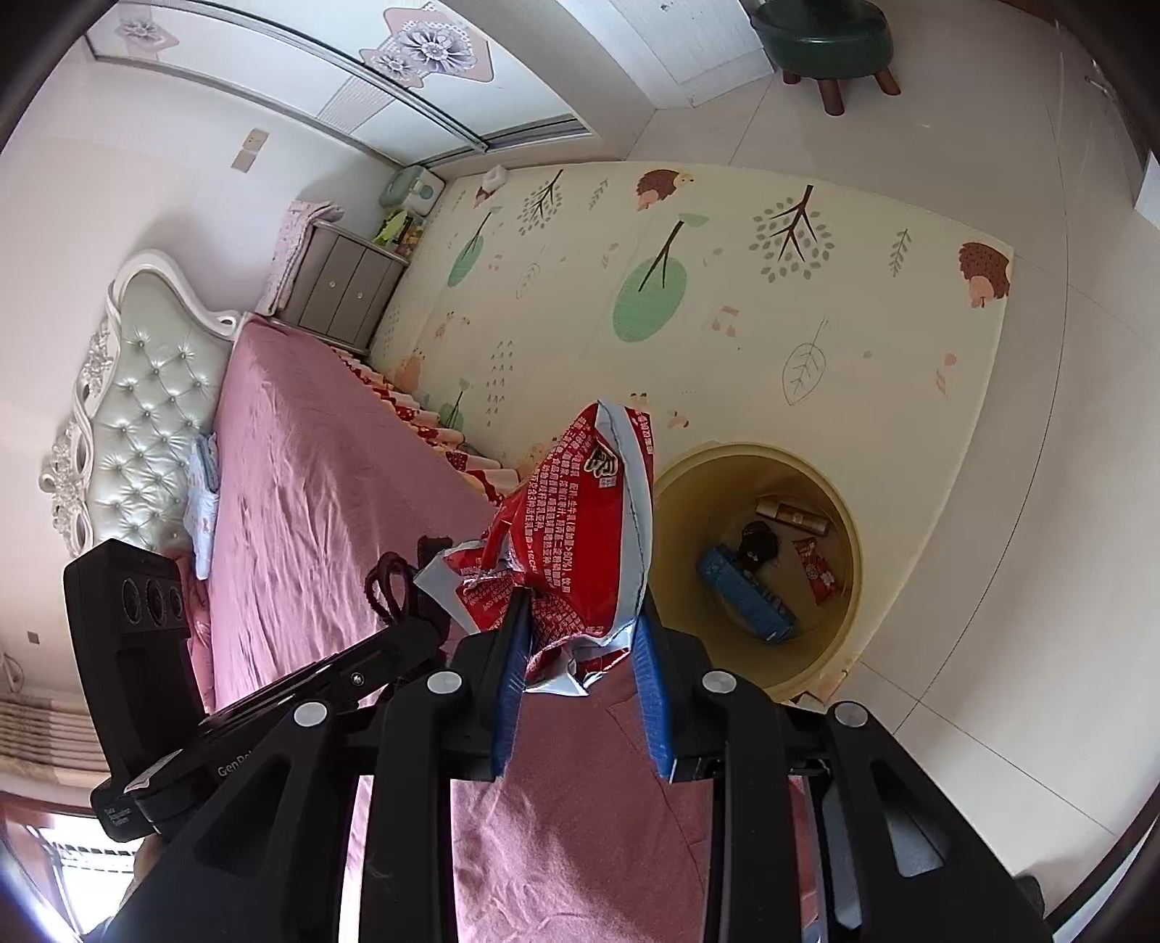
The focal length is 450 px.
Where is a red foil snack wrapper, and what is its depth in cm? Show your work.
Pixel: (573, 535)
Edge pixels: (519, 487), (639, 608)
Span in the image = √((639 − 519)² + (608 − 487)²) = 170 px
True span ≈ 4.2 cm
Depth = focal length × true span ÷ span in the image = 450 × 4.2 ÷ 170 = 11.1 cm
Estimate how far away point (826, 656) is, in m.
0.370
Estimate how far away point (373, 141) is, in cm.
129.4
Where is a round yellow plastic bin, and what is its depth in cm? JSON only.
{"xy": [707, 495], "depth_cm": 59.0}
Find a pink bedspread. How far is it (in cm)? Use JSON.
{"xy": [573, 849], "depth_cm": 22.1}
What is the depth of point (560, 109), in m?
0.877
